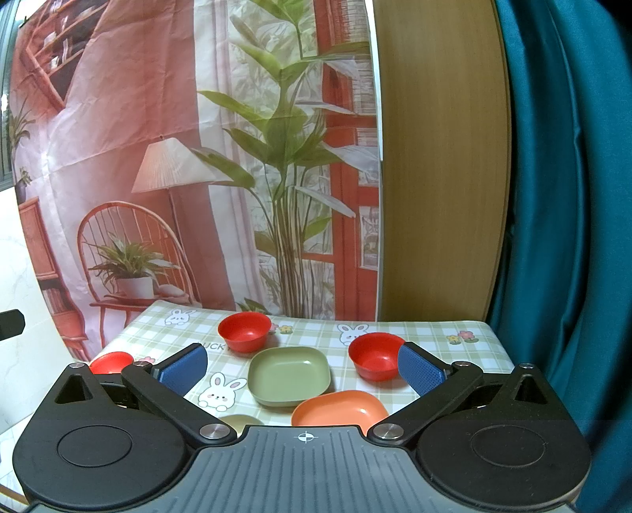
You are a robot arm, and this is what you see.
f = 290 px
Point to a green square plate, then give the depth in inches. <288, 375>, 22 inches
From where this photo was taken, how far away is the orange plate (inches)? Roughly is fine. 18
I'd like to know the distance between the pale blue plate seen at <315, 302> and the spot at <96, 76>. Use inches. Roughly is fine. Not visible.
